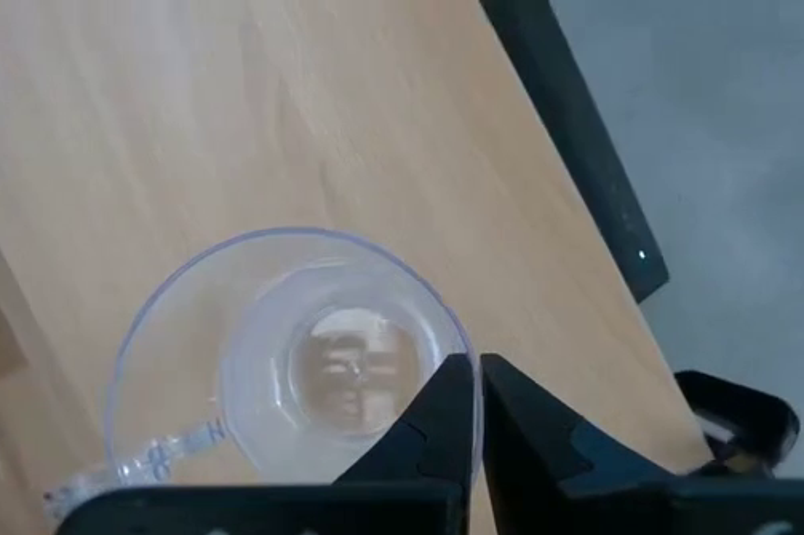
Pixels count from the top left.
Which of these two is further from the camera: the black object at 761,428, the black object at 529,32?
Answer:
The black object at 529,32.
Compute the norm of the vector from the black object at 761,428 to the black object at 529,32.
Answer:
58.8 centimeters.
